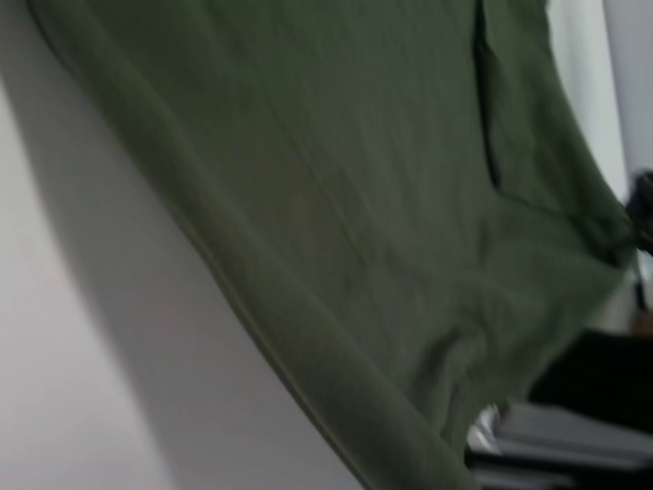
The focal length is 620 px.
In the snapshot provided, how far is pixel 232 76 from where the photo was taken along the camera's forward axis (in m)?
0.241

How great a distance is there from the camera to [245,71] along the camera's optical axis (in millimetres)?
247

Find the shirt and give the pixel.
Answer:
[337, 205]

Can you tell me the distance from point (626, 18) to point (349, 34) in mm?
591

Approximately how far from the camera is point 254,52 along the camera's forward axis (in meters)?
0.251

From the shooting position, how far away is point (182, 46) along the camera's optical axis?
223 mm

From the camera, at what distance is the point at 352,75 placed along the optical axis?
1.008 ft

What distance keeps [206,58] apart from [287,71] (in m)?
0.045

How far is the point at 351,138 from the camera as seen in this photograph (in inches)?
11.85

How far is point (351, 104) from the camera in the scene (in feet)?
0.998

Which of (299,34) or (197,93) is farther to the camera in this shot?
(299,34)

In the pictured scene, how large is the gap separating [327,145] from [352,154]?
0.066 feet

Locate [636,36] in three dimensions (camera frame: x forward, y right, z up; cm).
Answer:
(75.1, 37.9, 25.5)

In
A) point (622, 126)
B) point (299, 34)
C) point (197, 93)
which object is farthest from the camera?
point (622, 126)

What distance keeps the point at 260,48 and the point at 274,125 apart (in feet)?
0.101

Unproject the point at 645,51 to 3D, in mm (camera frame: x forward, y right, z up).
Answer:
(751, 390, 237)

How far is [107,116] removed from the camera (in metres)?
0.196

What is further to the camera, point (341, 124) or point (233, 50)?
point (341, 124)
